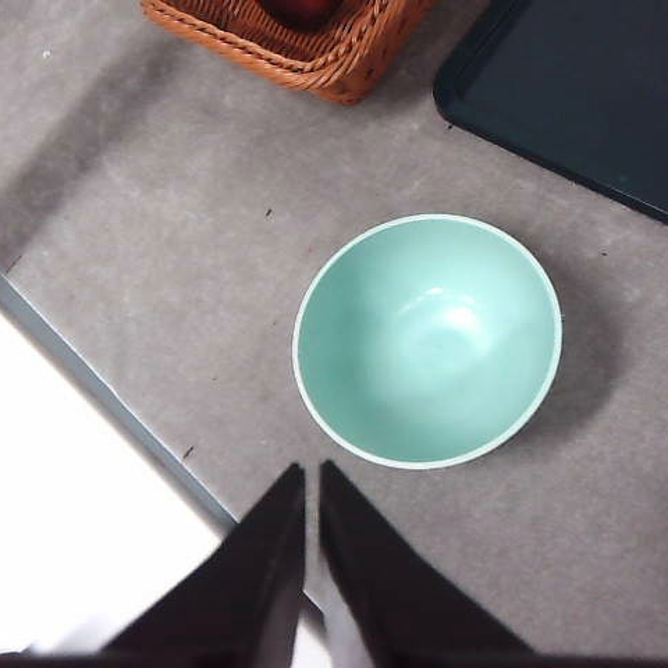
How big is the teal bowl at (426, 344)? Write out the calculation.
Real size ~ 12.2 cm
Edges: (292, 341), (560, 341)
Size in the image = 560 - 292 = 268 px
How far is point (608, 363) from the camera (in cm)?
30.0
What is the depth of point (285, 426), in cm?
35.1
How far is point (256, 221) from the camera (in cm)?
40.5
